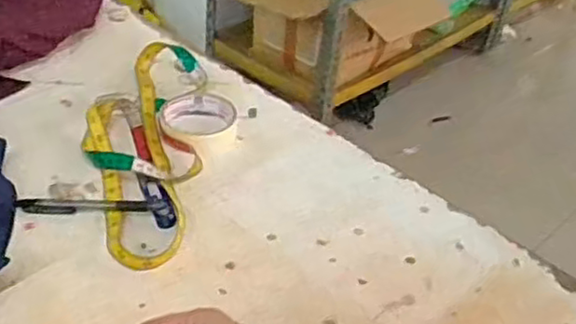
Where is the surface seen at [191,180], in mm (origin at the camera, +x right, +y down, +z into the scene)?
(-95, 18, 664)

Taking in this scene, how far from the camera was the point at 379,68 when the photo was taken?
1.971m

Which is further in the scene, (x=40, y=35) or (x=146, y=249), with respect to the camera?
(x=40, y=35)

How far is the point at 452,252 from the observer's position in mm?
621

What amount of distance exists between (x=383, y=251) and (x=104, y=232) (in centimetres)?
25.3

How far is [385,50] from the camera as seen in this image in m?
1.926

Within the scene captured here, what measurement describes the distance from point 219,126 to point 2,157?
22.2cm

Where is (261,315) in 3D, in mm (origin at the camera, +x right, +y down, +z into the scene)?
(-22, 127, 552)

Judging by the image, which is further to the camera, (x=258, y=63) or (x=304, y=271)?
(x=258, y=63)

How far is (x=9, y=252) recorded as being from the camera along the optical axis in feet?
1.891

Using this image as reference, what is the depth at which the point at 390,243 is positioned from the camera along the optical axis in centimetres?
62.5

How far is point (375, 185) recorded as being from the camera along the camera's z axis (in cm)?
69.3

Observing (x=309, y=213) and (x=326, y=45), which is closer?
(x=309, y=213)

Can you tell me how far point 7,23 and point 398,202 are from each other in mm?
497

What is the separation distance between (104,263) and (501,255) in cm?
35.8

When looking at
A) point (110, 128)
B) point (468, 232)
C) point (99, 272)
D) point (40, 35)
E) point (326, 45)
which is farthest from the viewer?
point (326, 45)

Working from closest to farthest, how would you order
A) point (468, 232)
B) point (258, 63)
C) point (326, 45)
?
1. point (468, 232)
2. point (326, 45)
3. point (258, 63)

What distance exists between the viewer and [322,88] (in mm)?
1839

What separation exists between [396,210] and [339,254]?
87 mm

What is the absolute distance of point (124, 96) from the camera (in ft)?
2.513

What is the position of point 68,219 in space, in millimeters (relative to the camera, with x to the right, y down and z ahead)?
(-201, 53, 616)

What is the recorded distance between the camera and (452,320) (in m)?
0.552

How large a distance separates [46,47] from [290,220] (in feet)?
1.305
